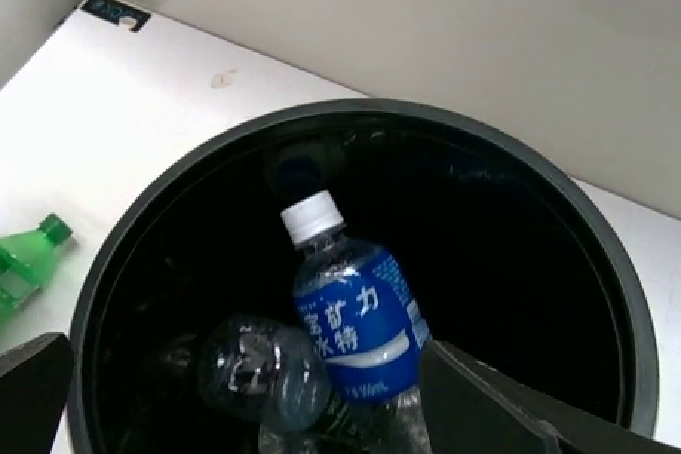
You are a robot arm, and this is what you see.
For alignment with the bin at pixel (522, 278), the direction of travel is right.
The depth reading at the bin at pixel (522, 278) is two hundred ninety-eight millimetres.
